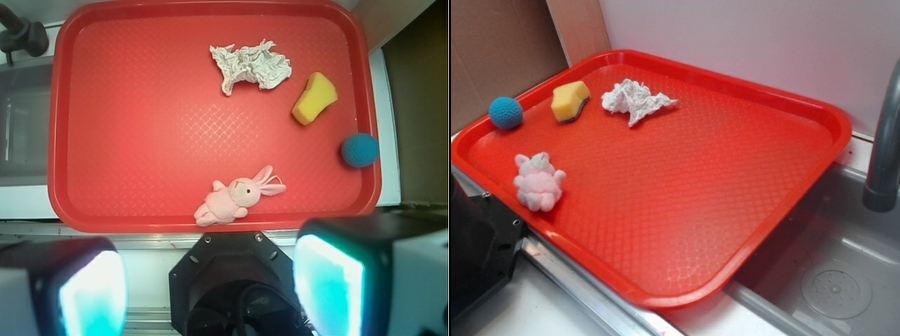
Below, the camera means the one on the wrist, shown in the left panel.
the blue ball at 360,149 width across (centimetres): 3.9
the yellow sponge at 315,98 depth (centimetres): 26.4
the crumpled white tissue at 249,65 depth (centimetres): 26.1
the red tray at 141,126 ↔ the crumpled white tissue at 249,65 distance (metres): 0.147
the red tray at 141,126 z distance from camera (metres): 0.283
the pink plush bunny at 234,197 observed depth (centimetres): 24.9
